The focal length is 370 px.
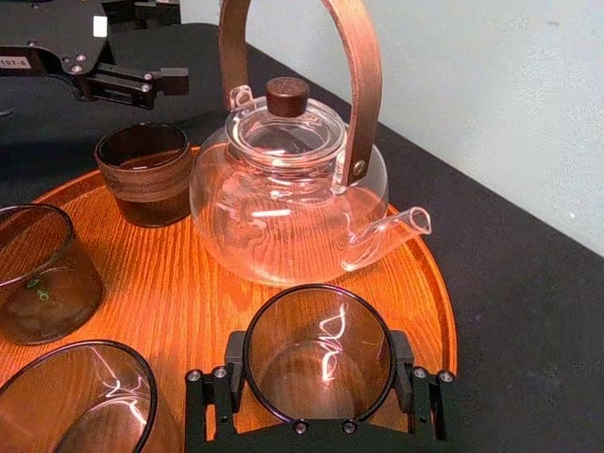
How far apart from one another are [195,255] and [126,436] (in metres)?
0.131

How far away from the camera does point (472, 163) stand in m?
0.376

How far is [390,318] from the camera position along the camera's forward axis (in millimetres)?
250

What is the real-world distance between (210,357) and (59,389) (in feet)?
0.260

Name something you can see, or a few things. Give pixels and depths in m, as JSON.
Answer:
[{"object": "tray", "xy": [207, 303], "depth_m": 0.257}]

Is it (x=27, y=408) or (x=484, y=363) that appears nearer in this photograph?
(x=27, y=408)

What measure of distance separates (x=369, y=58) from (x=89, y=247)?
24.9 cm

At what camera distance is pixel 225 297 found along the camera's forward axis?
0.854ft

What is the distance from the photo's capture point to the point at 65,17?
0.861 feet

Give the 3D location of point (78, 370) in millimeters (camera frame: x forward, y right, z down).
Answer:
(176, -107, 66)

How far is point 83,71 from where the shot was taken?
246 millimetres

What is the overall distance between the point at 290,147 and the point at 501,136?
22.2cm

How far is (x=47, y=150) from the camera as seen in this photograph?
392 mm

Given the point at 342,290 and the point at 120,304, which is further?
the point at 120,304

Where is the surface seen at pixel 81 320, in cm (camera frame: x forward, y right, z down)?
(23.8, -14.4, 5.7)

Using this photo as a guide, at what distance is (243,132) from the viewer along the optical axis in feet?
0.798

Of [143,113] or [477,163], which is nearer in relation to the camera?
[477,163]

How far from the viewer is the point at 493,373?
22.7 centimetres
